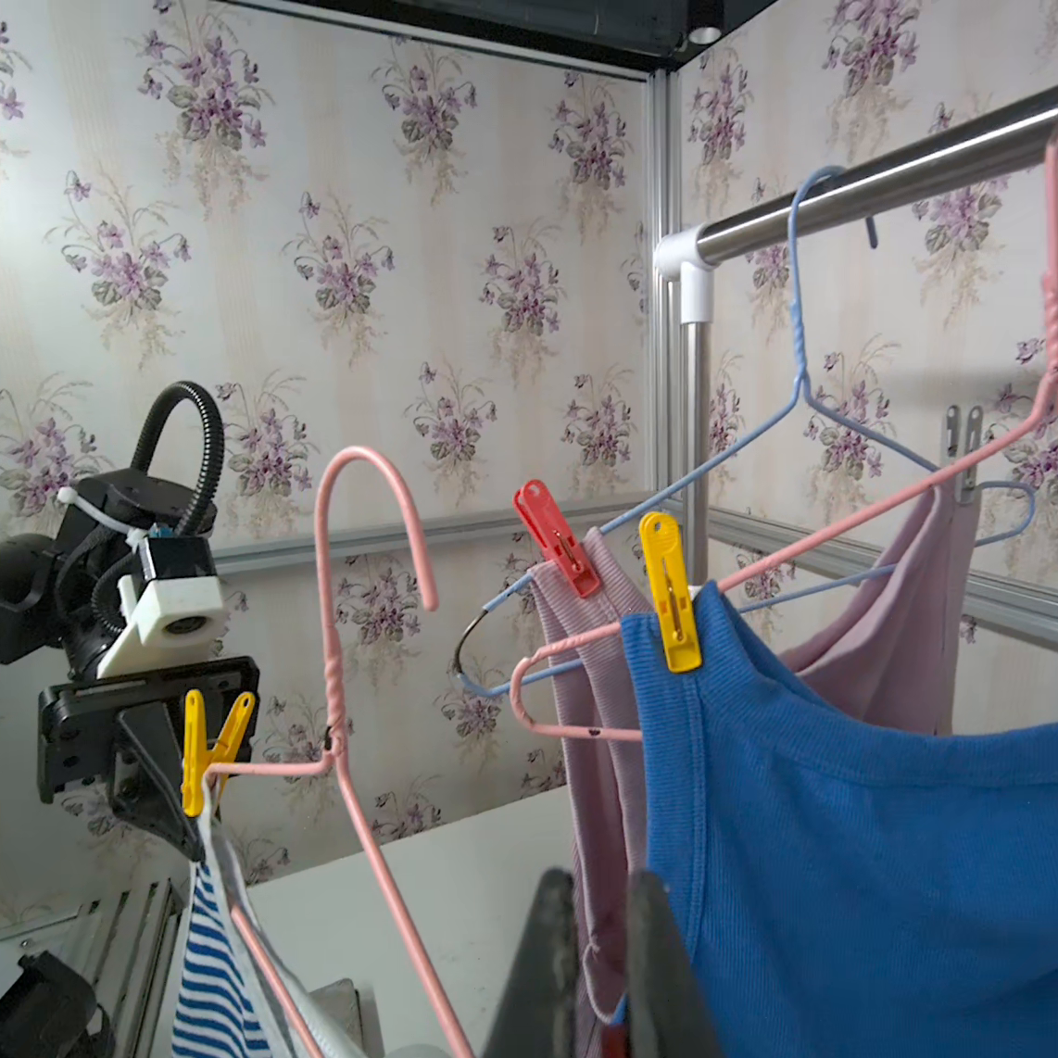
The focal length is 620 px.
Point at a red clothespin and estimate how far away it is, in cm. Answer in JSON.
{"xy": [535, 507], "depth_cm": 29.2}
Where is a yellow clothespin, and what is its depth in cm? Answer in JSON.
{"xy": [659, 530], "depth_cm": 23.8}
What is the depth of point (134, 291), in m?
0.670
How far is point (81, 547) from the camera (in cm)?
37.2
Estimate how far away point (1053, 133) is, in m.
0.219
